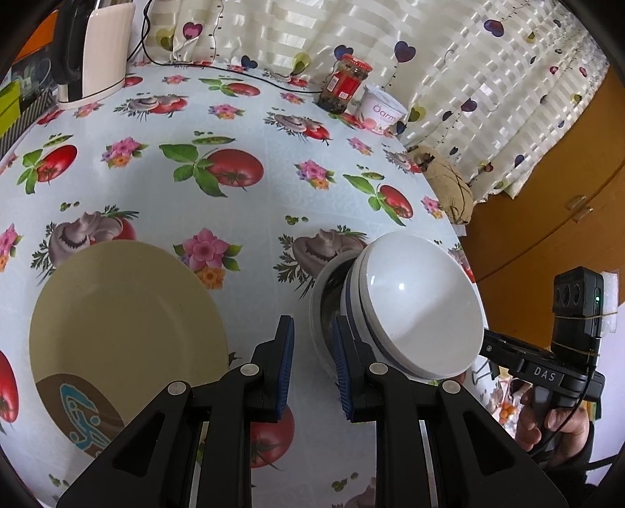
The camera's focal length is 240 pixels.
What's the distance between point (x=270, y=262) and the plate at pixel (x=125, y=312) in cm? Reply in plain English. -> ~12.7 cm
I wonder if the plate at pixel (x=125, y=312) is further away from the camera than point (x=435, y=282). -> No.
camera to point (x=368, y=414) distance pls
Use cm. Reply in plain English. -> 6.5 cm.
